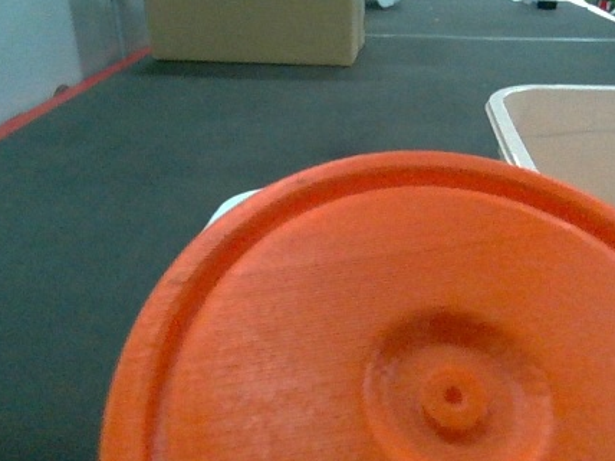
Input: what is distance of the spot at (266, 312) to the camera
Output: 8.2 centimetres.
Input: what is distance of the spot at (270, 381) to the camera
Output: 7.7 centimetres.
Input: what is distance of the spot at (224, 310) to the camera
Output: 8.3 centimetres.
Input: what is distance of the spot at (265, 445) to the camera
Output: 7.2 centimetres.
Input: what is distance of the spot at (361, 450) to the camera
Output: 7.2 centimetres.
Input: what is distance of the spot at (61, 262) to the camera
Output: 57.2 centimetres.
